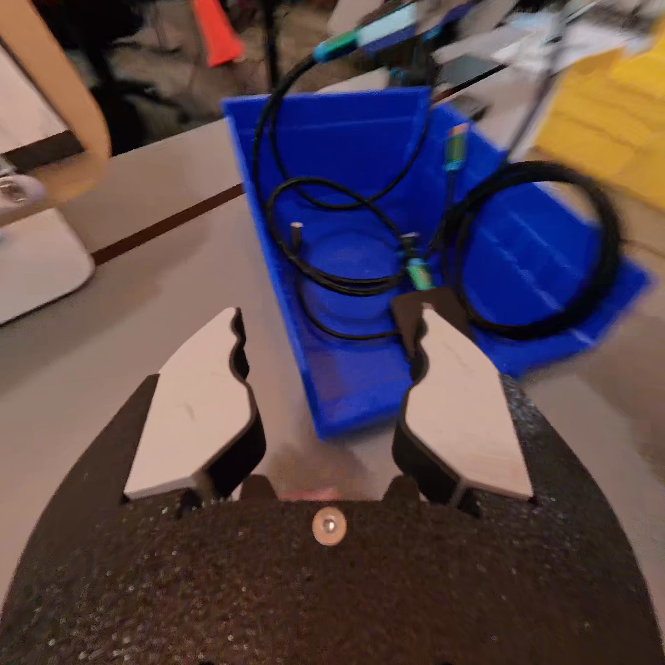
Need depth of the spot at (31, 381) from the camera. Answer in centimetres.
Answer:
21.5
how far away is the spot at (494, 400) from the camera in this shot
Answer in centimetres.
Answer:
7.8
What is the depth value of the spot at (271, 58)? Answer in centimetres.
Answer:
177.6
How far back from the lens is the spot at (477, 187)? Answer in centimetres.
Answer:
23.7
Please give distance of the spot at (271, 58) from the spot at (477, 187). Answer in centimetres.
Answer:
227.8
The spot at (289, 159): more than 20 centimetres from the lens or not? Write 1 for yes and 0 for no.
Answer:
1
